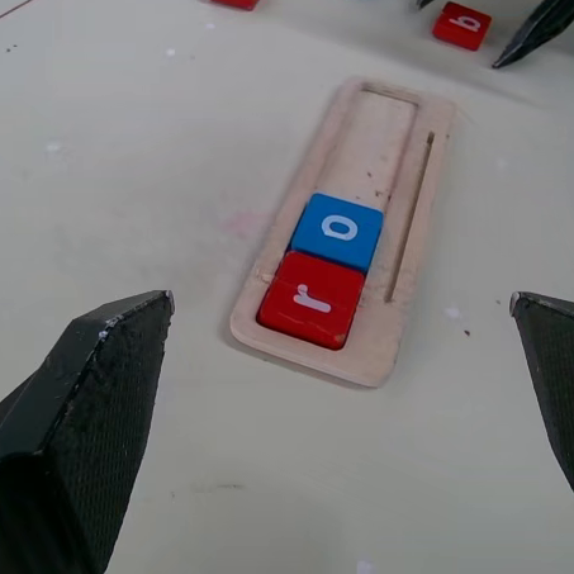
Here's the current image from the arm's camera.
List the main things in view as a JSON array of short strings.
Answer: ["wooden tray", "blue letter tile", "red letter tiles", "black gripper fingers", "white table surface"]
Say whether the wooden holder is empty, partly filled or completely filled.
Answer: The wooden holder is partly filled.
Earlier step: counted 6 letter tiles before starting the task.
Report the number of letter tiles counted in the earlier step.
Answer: 6 letter tiles
Can you tell whether the wooden tray at (401, 231) is broader than 24 millimeters?
Answer: yes
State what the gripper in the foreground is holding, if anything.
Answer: The gripper in the foreground is open and holding nothing.
Range to the wooden tray at (401, 231)?
Answer: 203 millimeters
